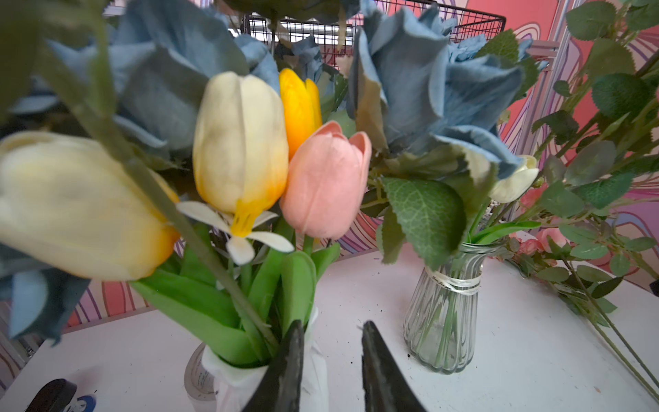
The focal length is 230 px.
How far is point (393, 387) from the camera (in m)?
0.063
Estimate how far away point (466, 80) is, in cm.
7.4
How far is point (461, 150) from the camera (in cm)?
7.8
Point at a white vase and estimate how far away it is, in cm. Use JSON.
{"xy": [236, 382], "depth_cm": 11.5}
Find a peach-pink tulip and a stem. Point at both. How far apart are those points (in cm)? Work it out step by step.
Peach-pink tulip: pixel (328, 169), depth ≈ 8.3 cm
Stem: pixel (566, 262), depth ≈ 46.2 cm
Difference in the image plane ≈ 49.0 cm
Depth difference = 46.2 - 8.3 = 37.9 cm
Distance = √(difference in the image plane² + depth difference²) = √(49.0² + 37.9²) = 61.9 cm
